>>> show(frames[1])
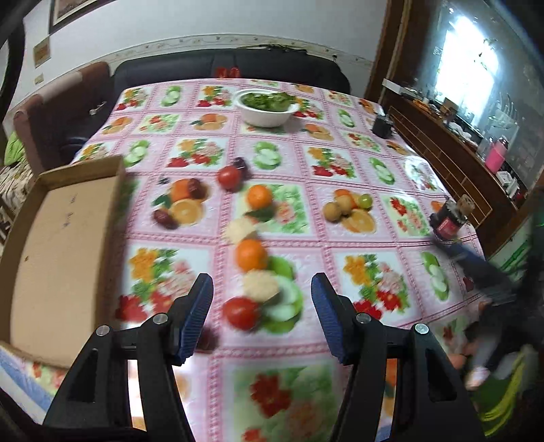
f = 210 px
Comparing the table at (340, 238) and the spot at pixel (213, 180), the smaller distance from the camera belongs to the table at (340, 238).
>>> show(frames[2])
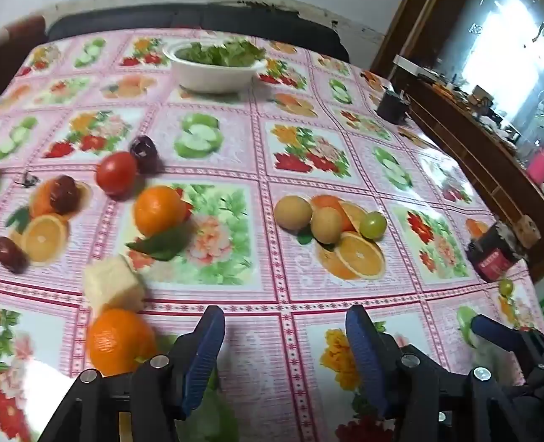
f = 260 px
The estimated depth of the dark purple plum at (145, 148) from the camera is 185 mm.
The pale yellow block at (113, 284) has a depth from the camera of 107 mm.
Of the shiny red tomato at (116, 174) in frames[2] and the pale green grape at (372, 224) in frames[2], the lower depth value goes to the shiny red tomato.
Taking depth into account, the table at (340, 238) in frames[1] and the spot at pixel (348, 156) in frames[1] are 215 mm apart.
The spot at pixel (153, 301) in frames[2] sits 132 mm from the camera.
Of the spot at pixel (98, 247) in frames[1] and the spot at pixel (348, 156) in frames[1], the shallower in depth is the spot at pixel (98, 247) in frames[1].
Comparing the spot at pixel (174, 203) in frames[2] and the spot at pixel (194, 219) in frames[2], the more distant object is the spot at pixel (194, 219) in frames[2].
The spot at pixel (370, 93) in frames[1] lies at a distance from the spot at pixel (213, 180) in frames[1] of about 1701 mm.
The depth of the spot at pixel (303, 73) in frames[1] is 1225 mm.
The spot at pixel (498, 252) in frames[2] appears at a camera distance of 201 mm.
